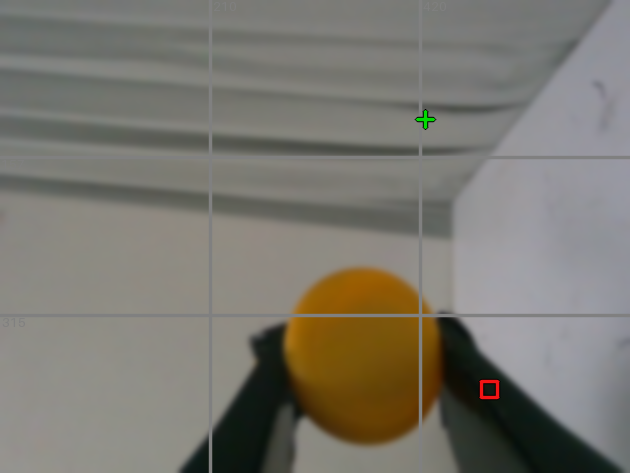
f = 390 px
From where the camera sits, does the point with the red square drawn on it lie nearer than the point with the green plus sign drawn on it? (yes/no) Yes
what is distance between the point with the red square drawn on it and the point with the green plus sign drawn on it 24.1 inches
